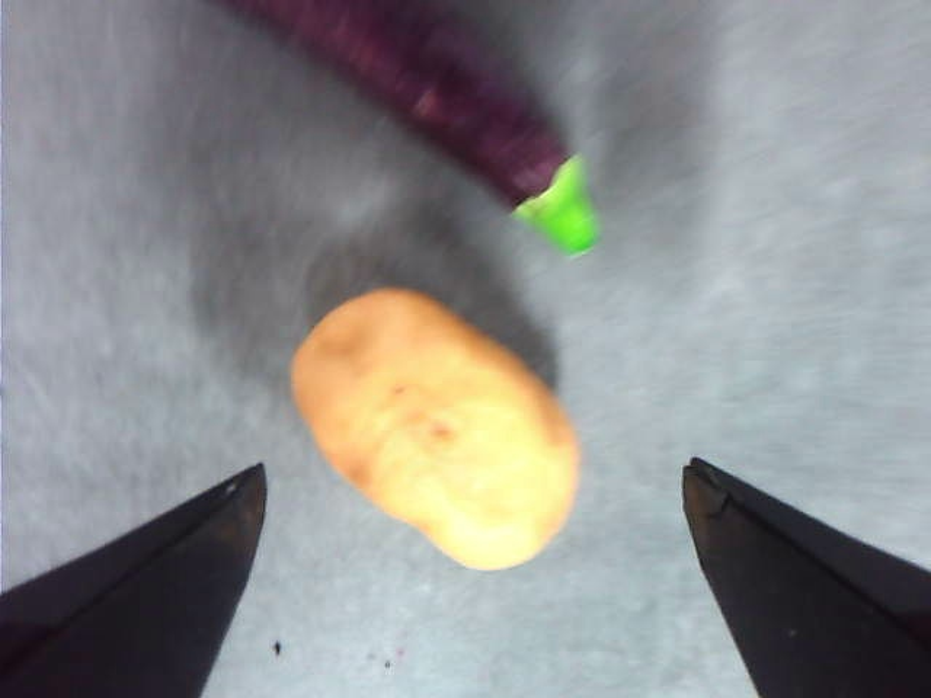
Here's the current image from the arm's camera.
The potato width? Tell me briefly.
The potato: about 5.7 cm.
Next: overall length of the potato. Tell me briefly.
Somewhere around 9.4 cm.
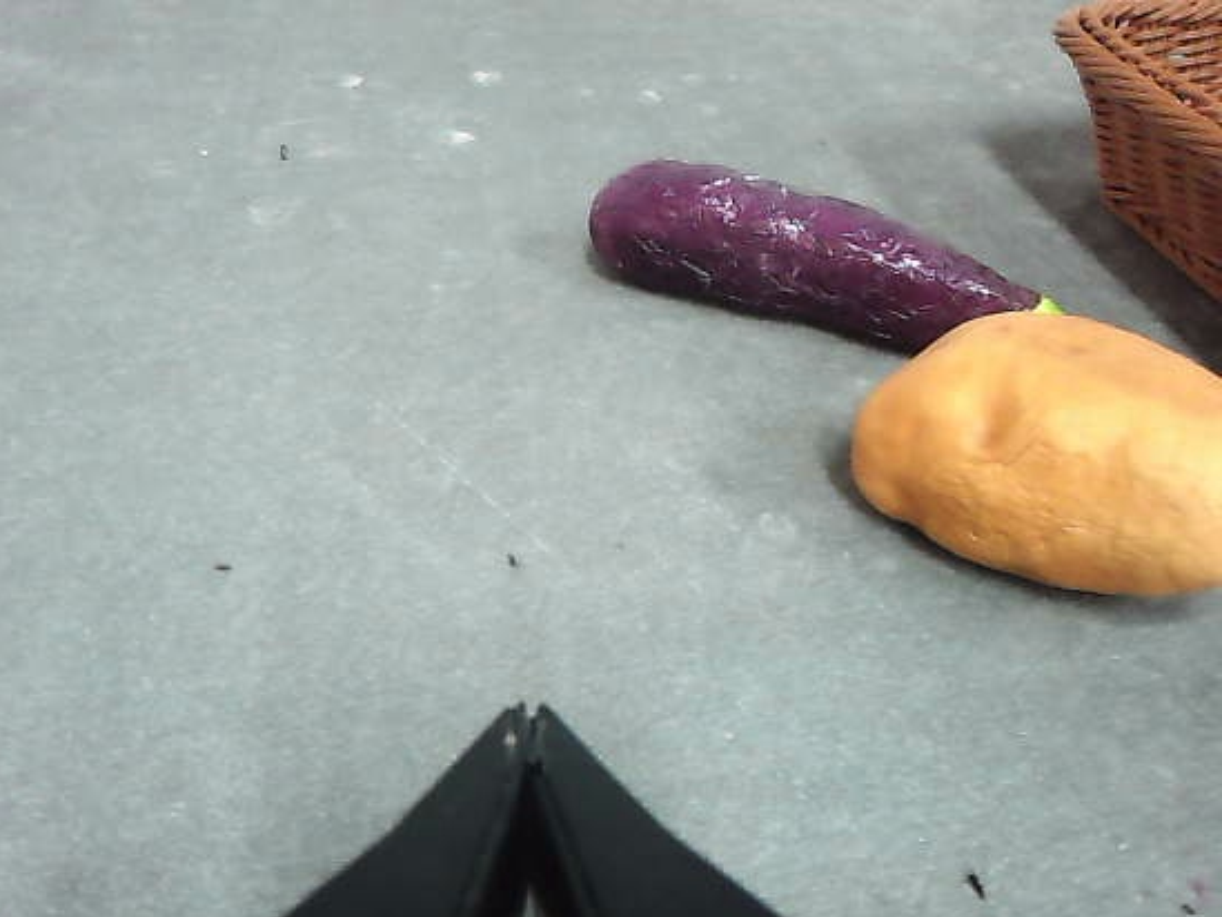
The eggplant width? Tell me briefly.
The eggplant: about 3.8 cm.
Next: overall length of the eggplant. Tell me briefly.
Somewhere around 14.5 cm.
